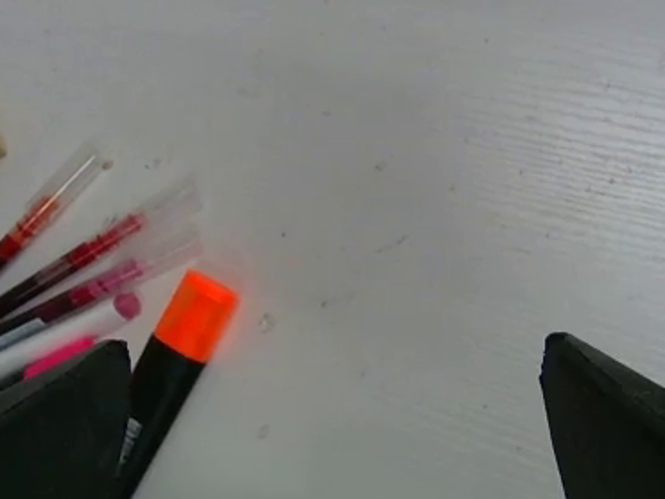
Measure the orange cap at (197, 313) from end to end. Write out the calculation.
Real span ≈ 3.2 cm
Endpoints: (178, 350), (215, 282)
Span in the image = sqrt((215 - 178)^2 + (350 - 282)^2) = 77 px
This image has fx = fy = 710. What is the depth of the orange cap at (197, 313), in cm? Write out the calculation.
Depth = focal length * real span / span in the image = 710 * 3.2 / 77 = 29.5 cm
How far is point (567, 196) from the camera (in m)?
0.29
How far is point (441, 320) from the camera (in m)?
0.29
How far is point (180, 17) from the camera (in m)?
0.33
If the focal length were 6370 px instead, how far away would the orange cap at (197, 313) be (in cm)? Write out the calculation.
Depth = focal length * real span / span in the image = 6370 * 3.2 / 77 = 264.7 cm
